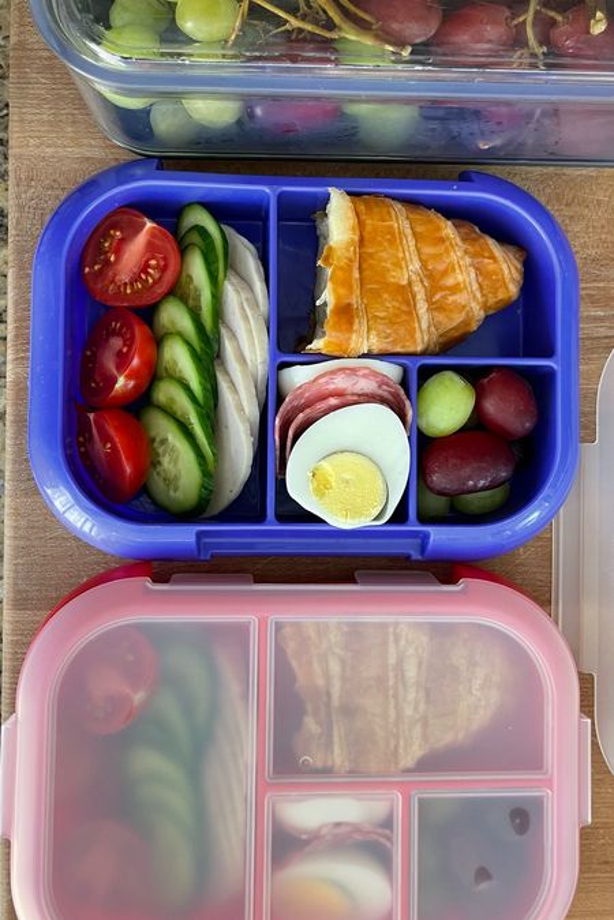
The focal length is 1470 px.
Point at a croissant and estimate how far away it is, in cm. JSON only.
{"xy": [392, 691], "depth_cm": 52.2}
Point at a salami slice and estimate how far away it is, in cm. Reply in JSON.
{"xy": [333, 398], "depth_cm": 52.2}
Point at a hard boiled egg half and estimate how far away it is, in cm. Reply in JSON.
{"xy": [351, 466], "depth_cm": 51.9}
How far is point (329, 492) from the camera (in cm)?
51.7
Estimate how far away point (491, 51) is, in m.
0.492
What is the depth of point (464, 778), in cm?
51.9
